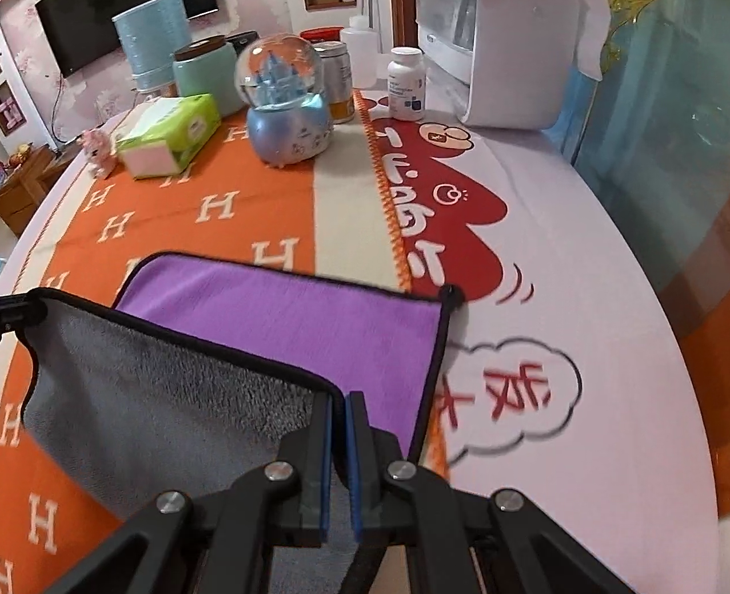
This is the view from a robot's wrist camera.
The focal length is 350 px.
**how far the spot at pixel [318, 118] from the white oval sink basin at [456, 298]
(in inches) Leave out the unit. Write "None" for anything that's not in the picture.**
None

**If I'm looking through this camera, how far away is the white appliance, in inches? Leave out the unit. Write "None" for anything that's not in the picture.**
11.4

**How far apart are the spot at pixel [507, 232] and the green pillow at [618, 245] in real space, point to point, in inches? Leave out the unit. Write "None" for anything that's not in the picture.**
None

